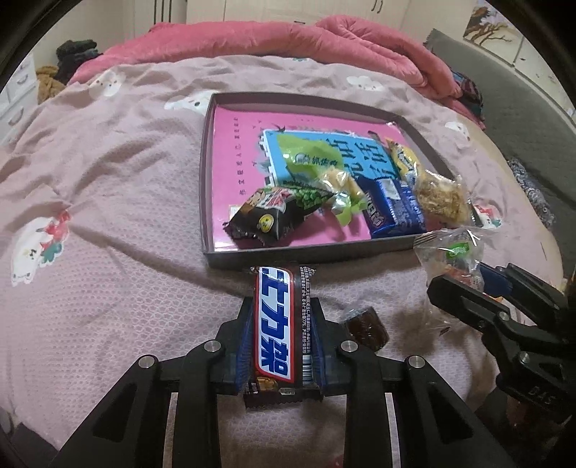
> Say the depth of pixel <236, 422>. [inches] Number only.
3.9
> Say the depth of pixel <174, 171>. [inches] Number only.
7.0
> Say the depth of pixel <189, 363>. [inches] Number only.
2.6
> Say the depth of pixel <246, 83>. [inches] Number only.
11.6
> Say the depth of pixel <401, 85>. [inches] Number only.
15.5
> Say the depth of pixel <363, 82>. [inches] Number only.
15.2
